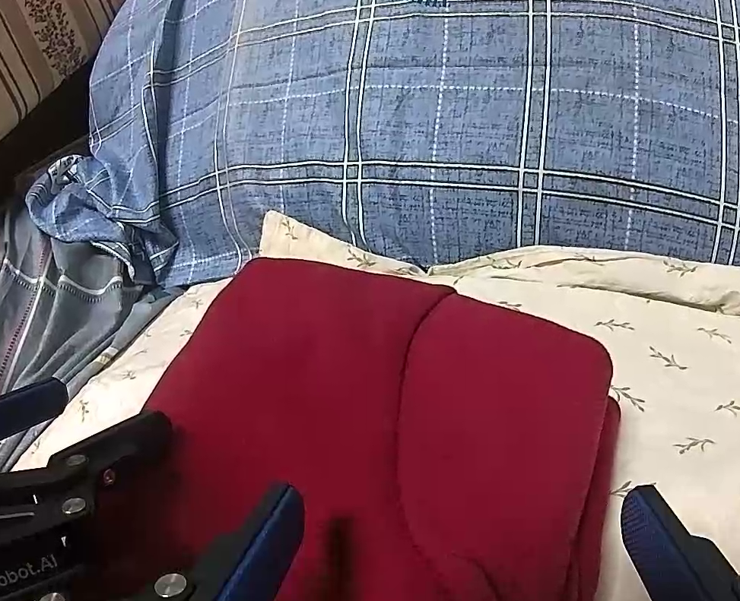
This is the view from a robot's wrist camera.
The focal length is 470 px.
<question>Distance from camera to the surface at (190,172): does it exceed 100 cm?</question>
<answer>no</answer>
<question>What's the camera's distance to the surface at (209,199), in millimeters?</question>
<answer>I'd estimate 464 mm.</answer>
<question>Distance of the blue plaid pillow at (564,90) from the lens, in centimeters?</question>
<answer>It's roughly 31.2 cm from the lens.</answer>
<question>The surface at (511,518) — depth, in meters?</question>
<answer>0.119 m from the camera.</answer>
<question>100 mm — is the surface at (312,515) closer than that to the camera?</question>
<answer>no</answer>
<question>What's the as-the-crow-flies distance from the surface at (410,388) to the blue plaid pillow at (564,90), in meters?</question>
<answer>I'd say 0.276 m.</answer>
